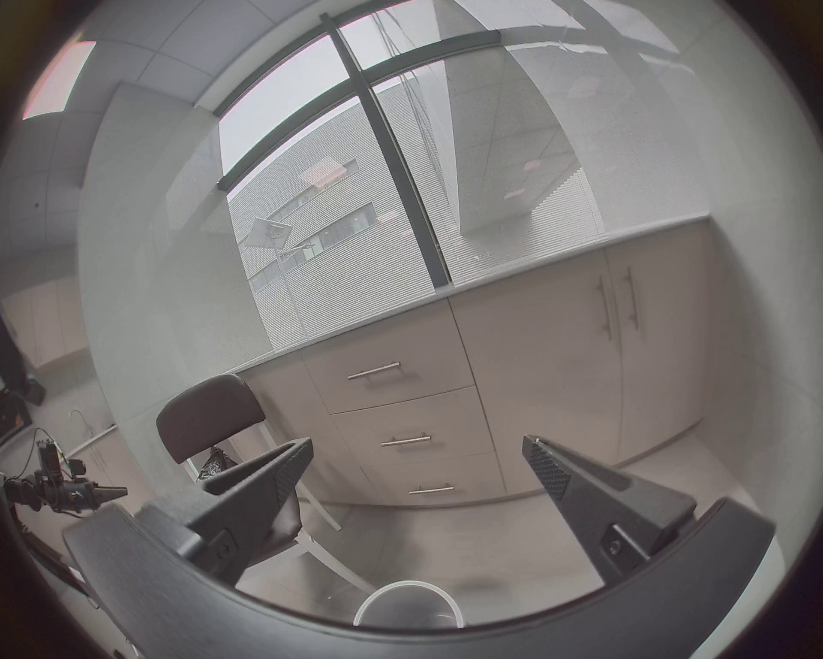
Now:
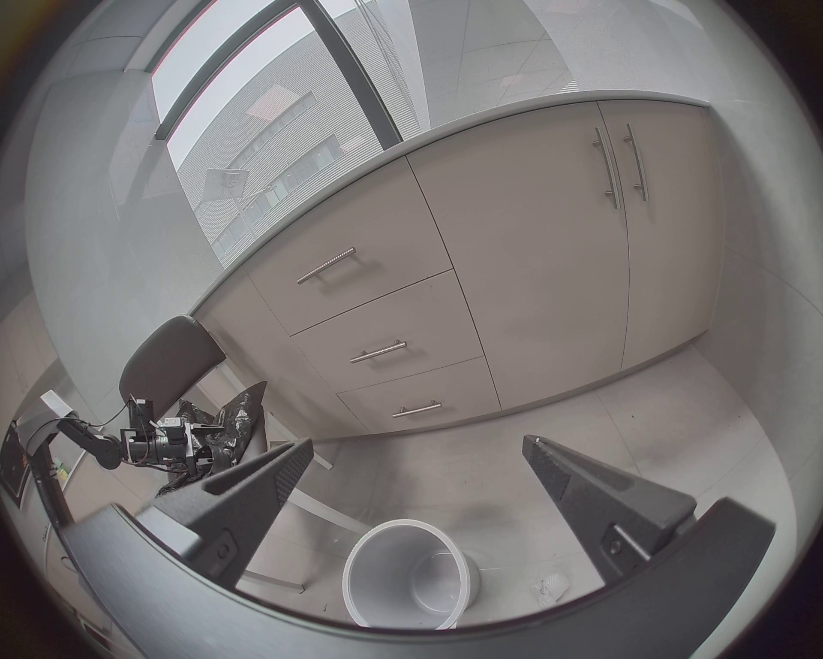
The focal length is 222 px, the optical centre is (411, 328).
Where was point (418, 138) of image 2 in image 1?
[458, 286]
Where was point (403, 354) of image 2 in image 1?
[426, 443]
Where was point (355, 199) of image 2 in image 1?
[405, 325]
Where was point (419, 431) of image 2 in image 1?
[428, 507]
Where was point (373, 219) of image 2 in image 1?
[417, 342]
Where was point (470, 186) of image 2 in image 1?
[495, 325]
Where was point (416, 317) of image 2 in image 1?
[441, 417]
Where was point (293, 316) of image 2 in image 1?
[337, 400]
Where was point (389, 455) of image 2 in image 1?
[399, 526]
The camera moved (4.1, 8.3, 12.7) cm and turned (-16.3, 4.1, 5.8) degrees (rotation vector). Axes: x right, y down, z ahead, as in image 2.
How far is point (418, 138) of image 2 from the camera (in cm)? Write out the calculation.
In image 1: (458, 286)
Lens distortion: too large to triangulate
Estimated depth: about 28.8 cm
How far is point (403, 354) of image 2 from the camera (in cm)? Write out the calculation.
In image 1: (426, 443)
Lens distortion: too large to triangulate
Estimated depth: about 53.0 cm
